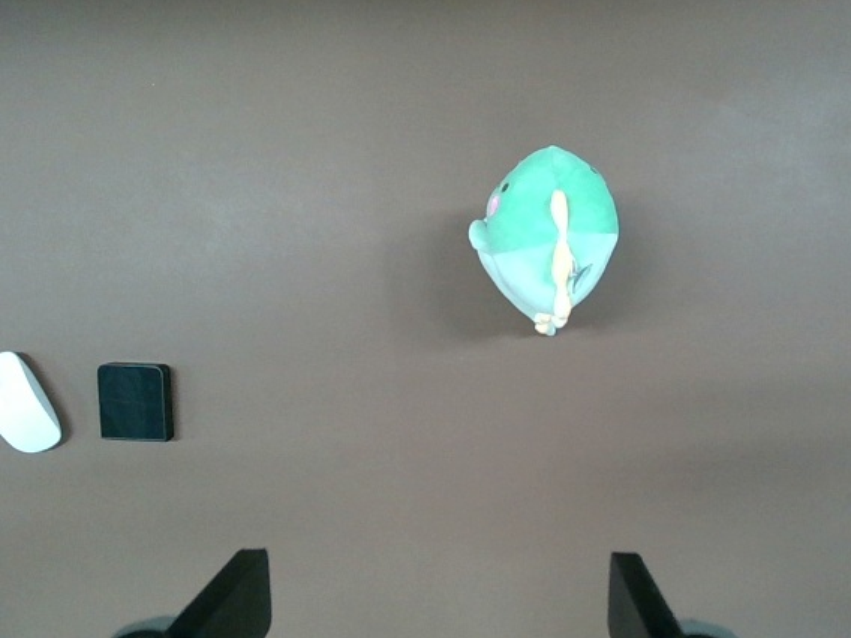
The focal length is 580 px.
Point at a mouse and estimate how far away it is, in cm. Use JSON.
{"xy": [27, 417], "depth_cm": 63.0}
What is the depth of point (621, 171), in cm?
59.1
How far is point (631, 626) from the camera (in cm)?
12.7
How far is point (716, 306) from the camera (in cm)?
60.7
